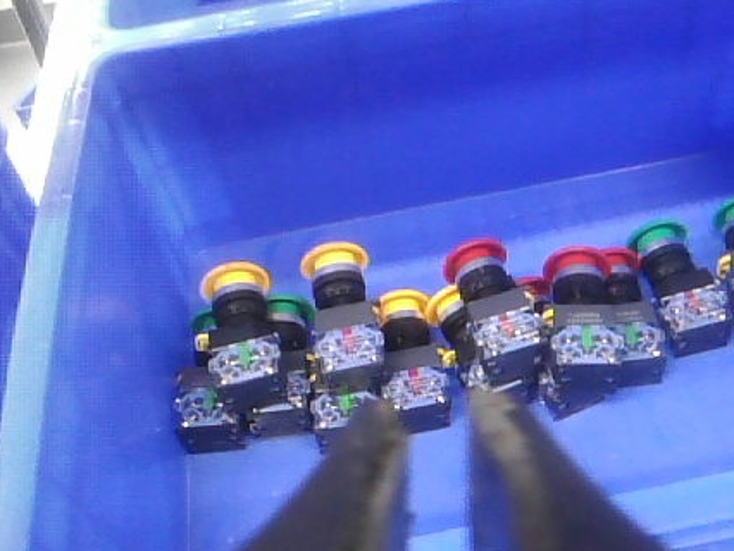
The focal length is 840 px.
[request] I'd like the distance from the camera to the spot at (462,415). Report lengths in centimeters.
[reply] roughly 47.3 centimeters
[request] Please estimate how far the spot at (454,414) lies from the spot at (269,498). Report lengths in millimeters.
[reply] roughly 109 millimeters
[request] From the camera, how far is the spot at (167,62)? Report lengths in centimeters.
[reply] roughly 47.2 centimeters
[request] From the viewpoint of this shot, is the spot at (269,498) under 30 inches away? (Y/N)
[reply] Y
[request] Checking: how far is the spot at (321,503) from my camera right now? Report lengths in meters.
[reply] roughly 0.101 meters
